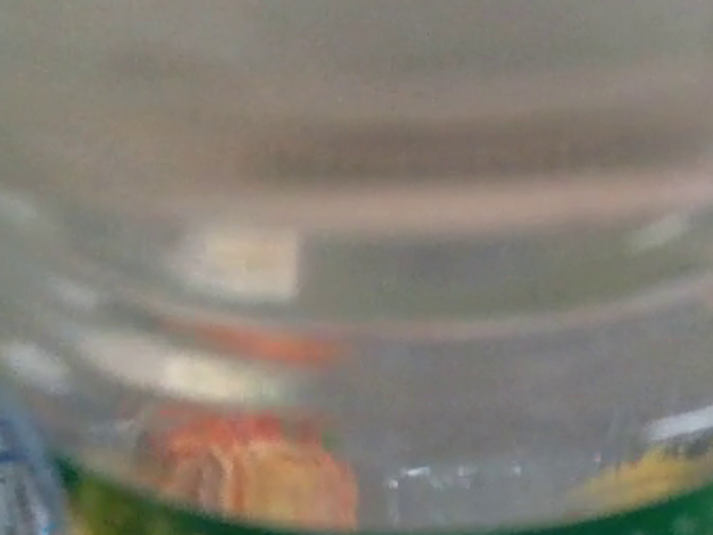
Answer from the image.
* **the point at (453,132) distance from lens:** 21.1 cm
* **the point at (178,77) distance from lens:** 19.0 cm
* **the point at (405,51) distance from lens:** 20.6 cm
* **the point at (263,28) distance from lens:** 19.7 cm
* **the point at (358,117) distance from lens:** 20.4 cm
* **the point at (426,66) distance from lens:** 20.8 cm
